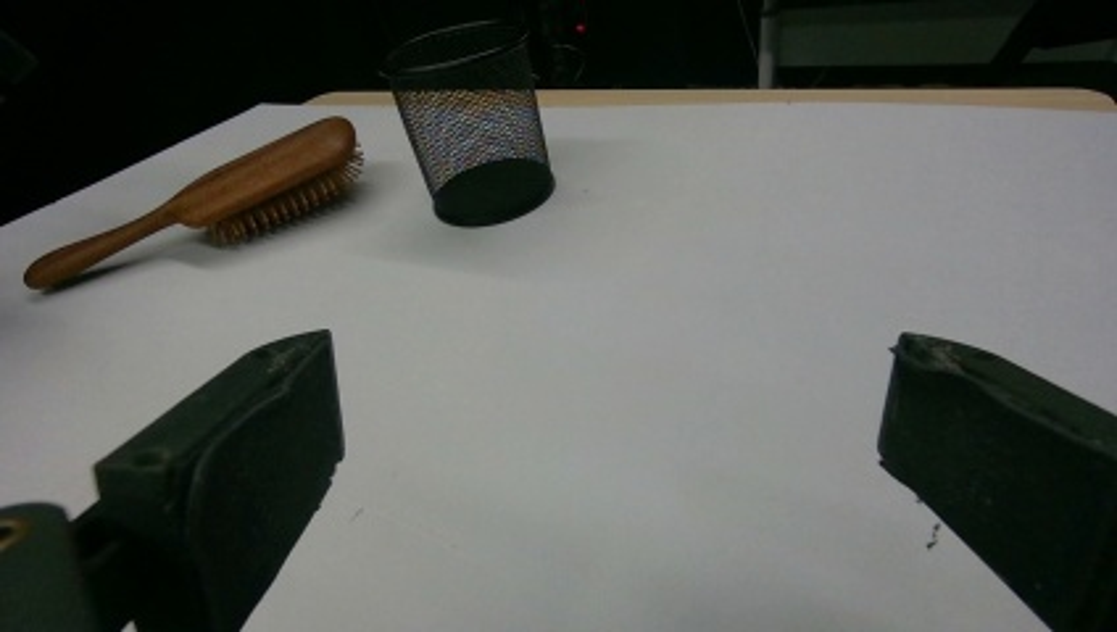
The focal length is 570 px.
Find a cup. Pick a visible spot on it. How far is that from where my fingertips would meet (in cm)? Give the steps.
Where the fingertips would meet: at (602, 348), depth: about 11.2 cm
Cup: at (472, 125), depth: about 31.5 cm
Forward = object depth - fingertip depth = 31.5 - 11.2 = 20.3 cm
Right of the fingertips: about -5.6 cm
Down from the fingertips: about -11.1 cm
Total distance = sqrt(forward^2 + right^2 + down^2) = sqrt(20.3^2 + (-5.6)^2 + (-11.1)^2) = 23.8 cm
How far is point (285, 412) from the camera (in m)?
0.069
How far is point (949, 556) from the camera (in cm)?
16.0
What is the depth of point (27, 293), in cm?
39.0
